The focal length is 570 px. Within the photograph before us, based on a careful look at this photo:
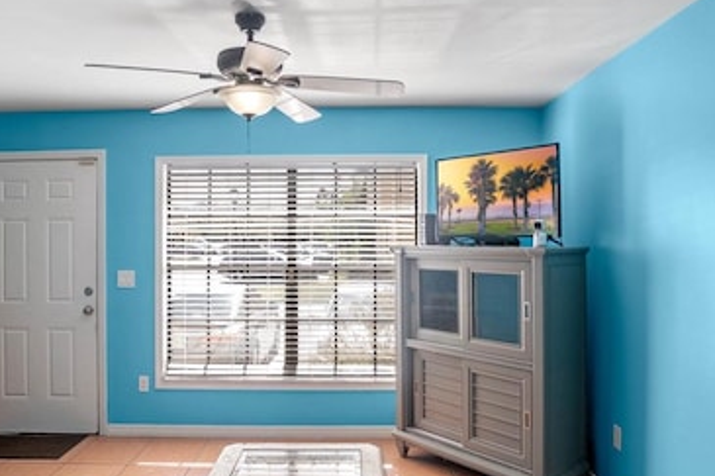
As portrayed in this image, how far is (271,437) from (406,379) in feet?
3.68

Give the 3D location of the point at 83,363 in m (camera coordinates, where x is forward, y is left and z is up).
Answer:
(4.12, 2.03, -0.93)

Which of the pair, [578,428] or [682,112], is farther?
[578,428]

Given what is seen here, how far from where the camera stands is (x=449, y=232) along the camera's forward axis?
143 inches

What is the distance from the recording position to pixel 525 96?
3.94 meters

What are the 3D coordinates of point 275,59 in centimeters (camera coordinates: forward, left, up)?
(229, 33, 70)

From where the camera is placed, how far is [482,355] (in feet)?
10.6

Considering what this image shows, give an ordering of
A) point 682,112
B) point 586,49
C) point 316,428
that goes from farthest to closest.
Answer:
point 316,428 → point 586,49 → point 682,112

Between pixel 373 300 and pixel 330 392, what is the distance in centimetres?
74

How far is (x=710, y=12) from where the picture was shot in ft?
7.62

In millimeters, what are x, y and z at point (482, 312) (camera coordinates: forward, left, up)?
(3282, -719, -434)

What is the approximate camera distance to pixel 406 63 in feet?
10.5

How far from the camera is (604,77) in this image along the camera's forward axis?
3.23 metres

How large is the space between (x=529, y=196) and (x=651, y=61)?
33.7 inches

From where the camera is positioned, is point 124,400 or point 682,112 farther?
point 124,400

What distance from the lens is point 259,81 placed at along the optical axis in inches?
92.3

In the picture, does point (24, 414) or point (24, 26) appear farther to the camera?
point (24, 414)

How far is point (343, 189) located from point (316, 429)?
1760 millimetres

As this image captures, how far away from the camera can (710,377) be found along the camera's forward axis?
2270 mm

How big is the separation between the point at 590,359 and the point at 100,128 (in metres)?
3.69

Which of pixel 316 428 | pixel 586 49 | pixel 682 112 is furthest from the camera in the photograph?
pixel 316 428

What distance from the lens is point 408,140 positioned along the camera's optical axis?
4.18 m

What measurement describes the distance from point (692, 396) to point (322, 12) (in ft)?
7.37
